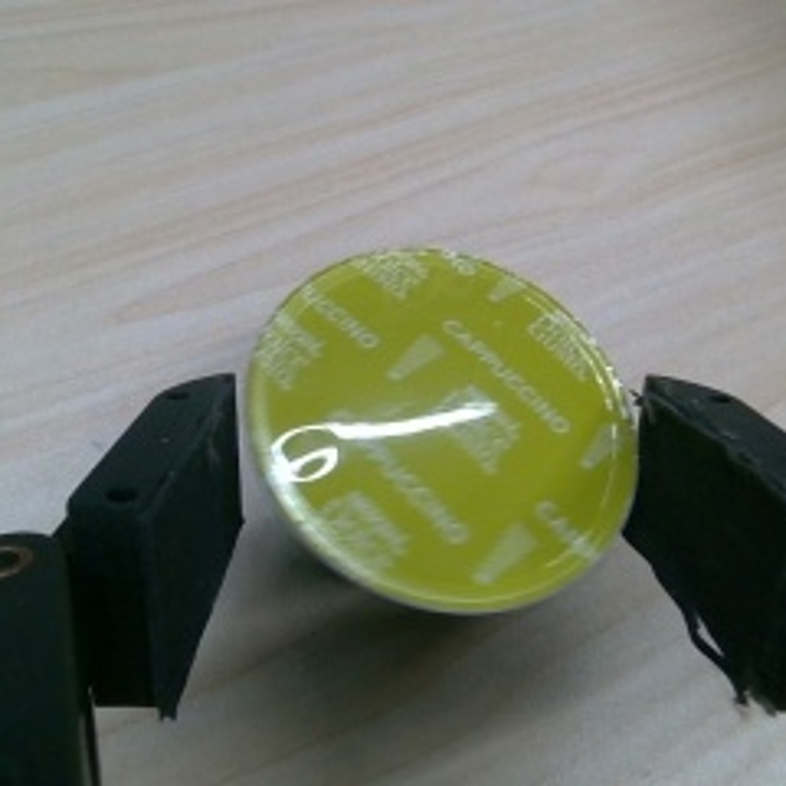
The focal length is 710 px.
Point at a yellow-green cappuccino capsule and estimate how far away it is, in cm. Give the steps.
Pixel: (440, 411)
Endpoints: (260, 341), (620, 521)
Size in pixels = sqrt((620 - 260)**2 + (521 - 341)**2) = 402 px
Actual size ~ 4.6 cm
Distance from the camera = focal length * actual size / size in pixels = 710 * 4.6 / 402 = 8.1 cm
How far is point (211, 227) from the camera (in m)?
0.147
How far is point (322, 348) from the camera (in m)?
0.084
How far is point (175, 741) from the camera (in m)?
0.107
